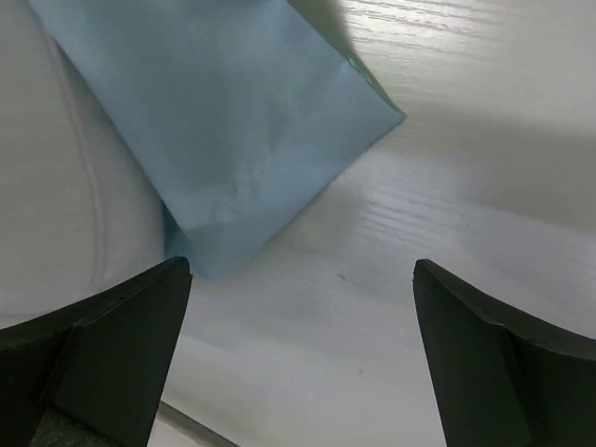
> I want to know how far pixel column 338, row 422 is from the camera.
10.2 inches
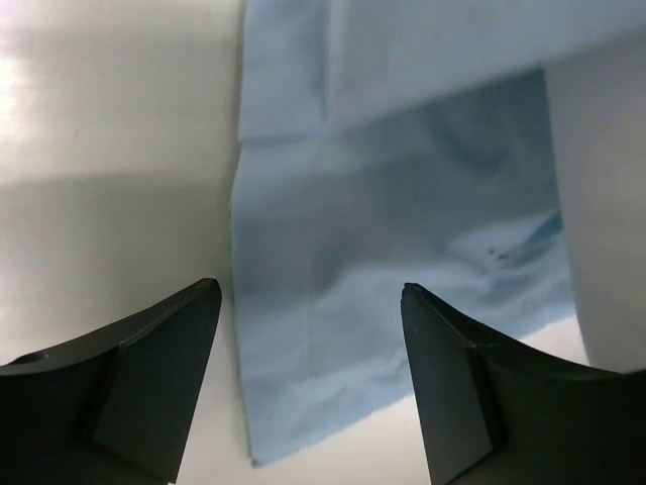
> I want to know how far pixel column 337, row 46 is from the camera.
5.6 inches
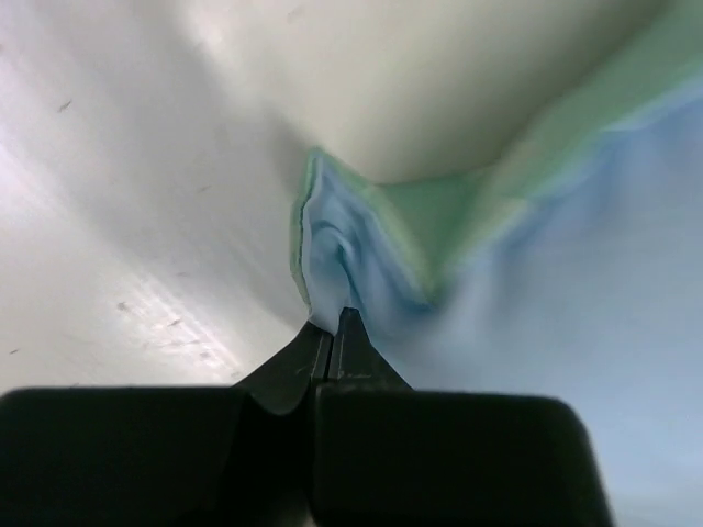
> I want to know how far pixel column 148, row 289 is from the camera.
7.9 inches
